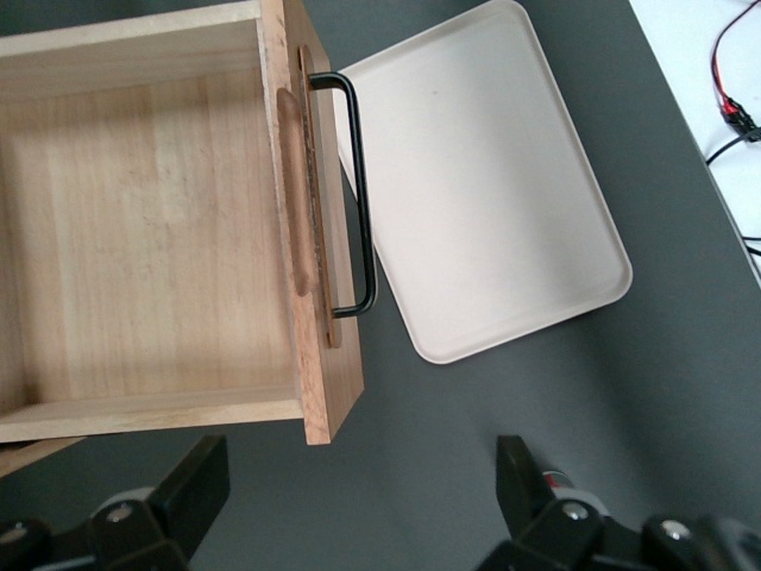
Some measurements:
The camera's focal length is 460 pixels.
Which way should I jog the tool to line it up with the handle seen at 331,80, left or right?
left
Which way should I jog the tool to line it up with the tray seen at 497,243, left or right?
right
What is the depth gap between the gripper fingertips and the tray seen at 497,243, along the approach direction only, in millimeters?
413 mm
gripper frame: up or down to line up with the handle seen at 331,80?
up
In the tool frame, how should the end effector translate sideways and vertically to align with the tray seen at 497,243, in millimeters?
right: 143 mm, up: 53 mm
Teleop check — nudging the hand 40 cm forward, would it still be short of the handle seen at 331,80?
no
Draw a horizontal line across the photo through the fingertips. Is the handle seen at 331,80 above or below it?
above
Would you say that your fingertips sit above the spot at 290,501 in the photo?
yes
